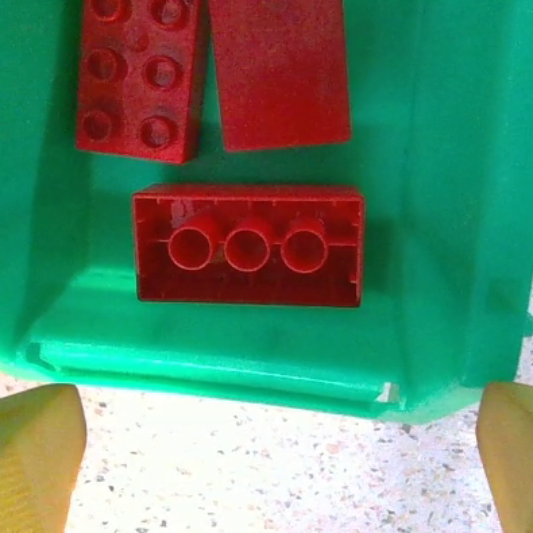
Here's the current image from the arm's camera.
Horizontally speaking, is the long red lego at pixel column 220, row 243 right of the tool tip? no
